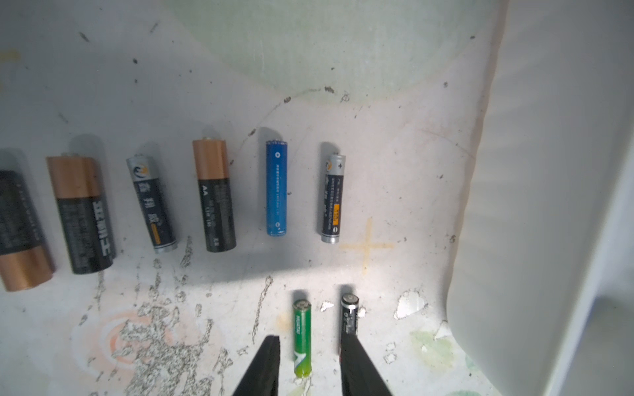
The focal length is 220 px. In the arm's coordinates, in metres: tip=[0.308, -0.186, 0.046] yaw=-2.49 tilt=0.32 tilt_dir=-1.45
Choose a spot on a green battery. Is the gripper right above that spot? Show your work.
Green battery: at (302, 337)
Going straight down, the gripper lands at: (302, 288)
Offset right in the image ≈ -0.001 m
Offset up in the image ≈ -0.023 m
Image right, in the arm's axes = (cos(yaw), sin(yaw)) = (cos(-2.49), sin(-2.49)) = (-0.795, -0.606)
Image up, in the arm's axes = (-sin(yaw), cos(yaw)) = (0.606, -0.795)
Move = offset right × image right + offset up × image up = -0.001 × (-0.795, -0.606) + (-0.023) × (0.606, -0.795) = (-0.013, 0.019) m
Target = tip + move = (0.308, -0.186) + (-0.013, 0.019) = (0.295, -0.167) m
Length of the move = √((-0.013)² + 0.019²) = 0.023 m
Lined up (within 0.02 m)? 0.023 ≥ 0.02, so no
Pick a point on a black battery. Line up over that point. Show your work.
Black battery: at (349, 313)
Going straight down, the gripper lands at: (302, 288)
Offset right in the image ≈ 0.025 m
Offset up in the image ≈ -0.012 m
Image right, in the arm's axes = (cos(yaw), sin(yaw)) = (cos(-2.49), sin(-2.49)) = (-0.795, -0.606)
Image up, in the arm's axes = (-sin(yaw), cos(yaw)) = (0.606, -0.795)
Move = offset right × image right + offset up × image up = 0.025 × (-0.795, -0.606) + (-0.012) × (0.606, -0.795) = (-0.027, -0.006) m
Target = tip + move = (0.308, -0.186) + (-0.027, -0.006) = (0.281, -0.192) m
Length of the move = √((-0.027)² + (-0.006)²) = 0.028 m
Lined up before moving (within 0.02 m)? 0.028 ≥ 0.02, so no
